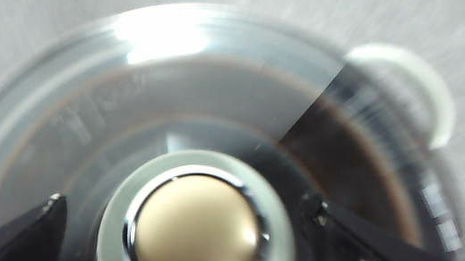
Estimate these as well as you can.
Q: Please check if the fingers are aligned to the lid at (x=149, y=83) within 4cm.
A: yes
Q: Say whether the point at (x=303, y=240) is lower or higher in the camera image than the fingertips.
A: lower
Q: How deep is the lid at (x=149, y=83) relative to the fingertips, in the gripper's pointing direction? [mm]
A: around 112mm
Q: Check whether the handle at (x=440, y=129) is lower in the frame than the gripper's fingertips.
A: no
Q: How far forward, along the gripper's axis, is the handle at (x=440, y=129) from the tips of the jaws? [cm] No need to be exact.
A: around 9cm
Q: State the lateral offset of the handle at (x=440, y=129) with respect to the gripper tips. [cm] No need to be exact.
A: right: 14cm
